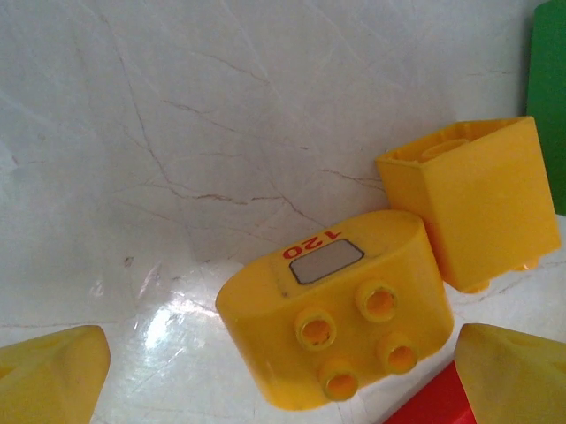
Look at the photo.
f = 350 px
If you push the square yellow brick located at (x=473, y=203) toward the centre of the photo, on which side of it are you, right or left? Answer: right
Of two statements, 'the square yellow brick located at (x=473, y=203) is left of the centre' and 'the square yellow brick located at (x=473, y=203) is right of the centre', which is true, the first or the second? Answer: the second
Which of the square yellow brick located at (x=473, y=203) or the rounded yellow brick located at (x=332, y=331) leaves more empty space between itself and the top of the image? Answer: the rounded yellow brick
